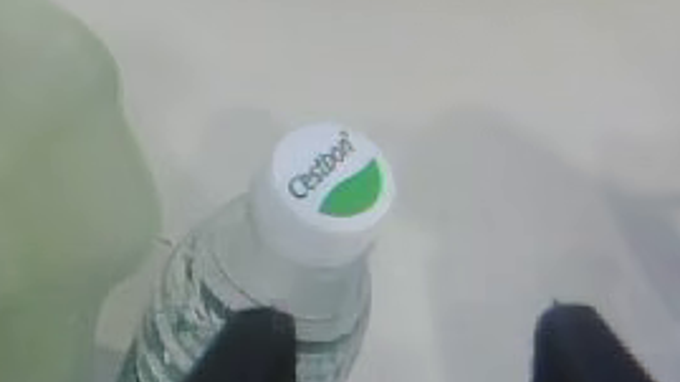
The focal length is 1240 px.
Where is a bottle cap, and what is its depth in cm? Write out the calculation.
Pixel: (322, 198)
Opposite edges: (289, 259), (353, 130)
Apparent size = sqrt((353 - 289)^2 + (259 - 130)^2) = 144 px
True size ≈ 3.4 cm
Depth = focal length * true size / apparent size = 1240 * 3.4 / 144 = 29.3 cm
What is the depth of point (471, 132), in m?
0.550
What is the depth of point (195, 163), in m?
0.493
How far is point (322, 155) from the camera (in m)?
0.291
